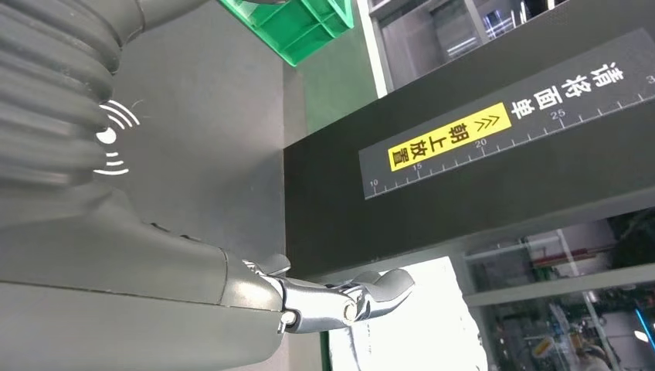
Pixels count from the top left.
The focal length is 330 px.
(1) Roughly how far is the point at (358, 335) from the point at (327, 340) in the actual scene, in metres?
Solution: 0.038 m
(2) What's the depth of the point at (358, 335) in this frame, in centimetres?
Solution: 36.6 cm
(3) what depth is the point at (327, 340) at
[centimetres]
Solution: 35.2 cm
